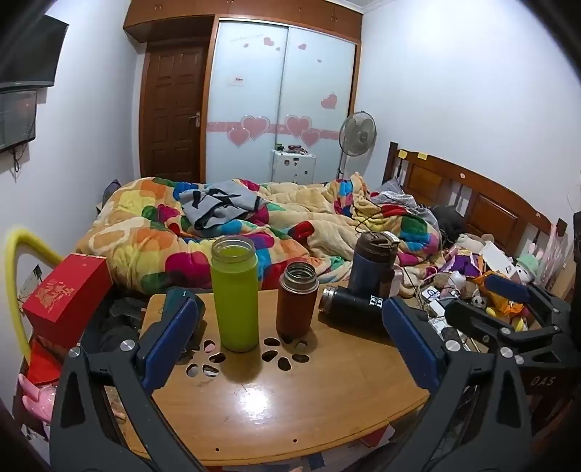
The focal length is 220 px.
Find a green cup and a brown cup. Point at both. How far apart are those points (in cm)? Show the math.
Green cup: at (235, 294), depth ≈ 26.4 cm
Brown cup: at (296, 299), depth ≈ 31.4 cm
Gap across the image ≈ 7.9 cm
Depth gap = 31.4 - 26.4 = 5.0 cm
Straight-line distance = √(gap across the image² + depth gap²) = √(7.9² + 5.0²) = 9.3 cm
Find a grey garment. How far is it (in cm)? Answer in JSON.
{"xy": [221, 203], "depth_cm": 84.4}
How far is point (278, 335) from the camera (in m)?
0.36
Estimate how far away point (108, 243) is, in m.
0.50
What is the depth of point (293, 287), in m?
0.31
